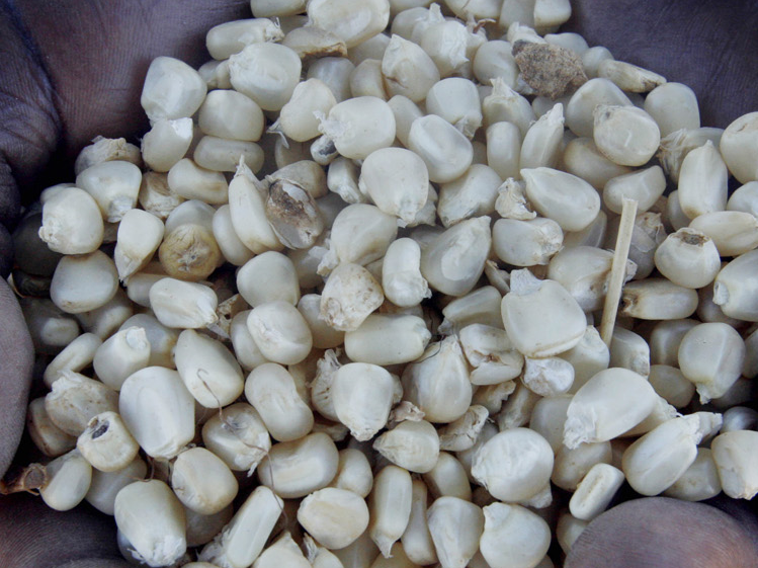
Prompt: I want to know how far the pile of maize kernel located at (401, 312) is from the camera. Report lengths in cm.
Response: Around 22.7 cm.

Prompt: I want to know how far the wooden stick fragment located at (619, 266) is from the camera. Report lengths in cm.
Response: Around 21.6 cm.

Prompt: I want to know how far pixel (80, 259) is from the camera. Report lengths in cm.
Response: Around 22.8 cm.

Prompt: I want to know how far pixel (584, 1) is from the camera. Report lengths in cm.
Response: Around 27.3 cm.

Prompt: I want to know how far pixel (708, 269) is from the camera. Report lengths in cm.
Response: Around 22.4 cm.

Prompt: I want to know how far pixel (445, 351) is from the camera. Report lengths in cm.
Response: Around 21.7 cm.

